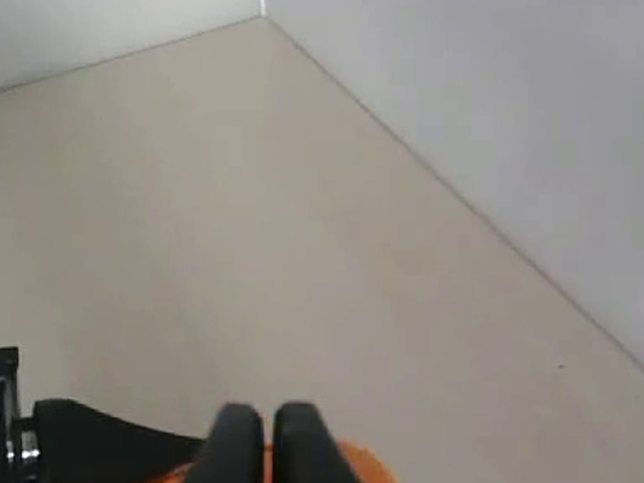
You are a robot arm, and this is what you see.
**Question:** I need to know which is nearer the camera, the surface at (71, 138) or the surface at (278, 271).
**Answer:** The surface at (278, 271).

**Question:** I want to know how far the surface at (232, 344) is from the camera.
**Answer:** Around 51.8 cm.

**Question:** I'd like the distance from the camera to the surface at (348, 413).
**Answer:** Around 47.8 cm.

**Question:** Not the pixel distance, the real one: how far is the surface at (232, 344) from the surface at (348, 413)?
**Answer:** Around 8.8 cm.

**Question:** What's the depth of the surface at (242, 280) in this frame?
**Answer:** Around 56.0 cm.

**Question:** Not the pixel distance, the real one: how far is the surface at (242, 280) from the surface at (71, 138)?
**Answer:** Around 23.5 cm.

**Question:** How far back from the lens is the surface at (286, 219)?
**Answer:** Around 60.6 cm.

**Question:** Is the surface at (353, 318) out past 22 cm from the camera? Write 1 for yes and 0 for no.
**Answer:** 1

